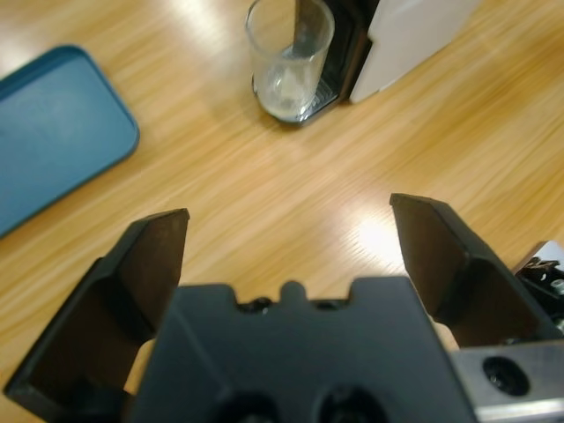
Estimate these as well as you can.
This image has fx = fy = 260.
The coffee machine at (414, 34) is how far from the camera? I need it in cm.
25.2 centimetres.

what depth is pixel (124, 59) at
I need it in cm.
31.6 centimetres.

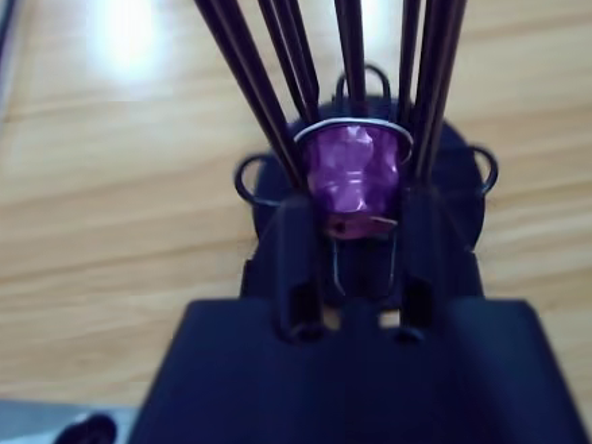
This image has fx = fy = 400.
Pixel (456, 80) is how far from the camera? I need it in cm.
20.7 centimetres.

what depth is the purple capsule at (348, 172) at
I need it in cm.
10.1 centimetres.

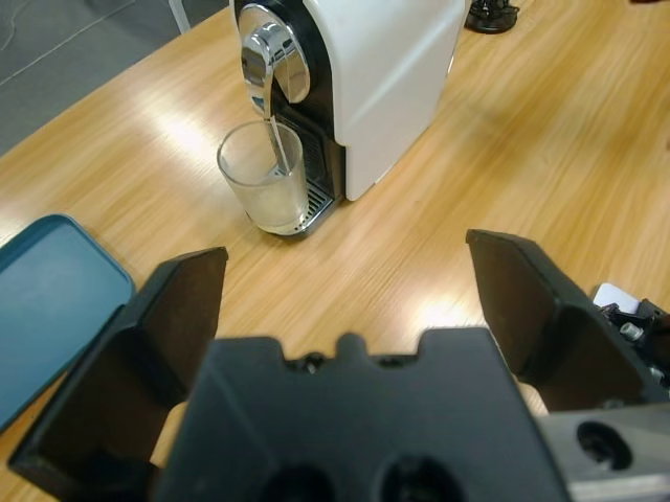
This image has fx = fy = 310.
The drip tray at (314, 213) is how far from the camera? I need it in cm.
34.2 centimetres.

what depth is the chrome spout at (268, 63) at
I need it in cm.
20.9 centimetres.

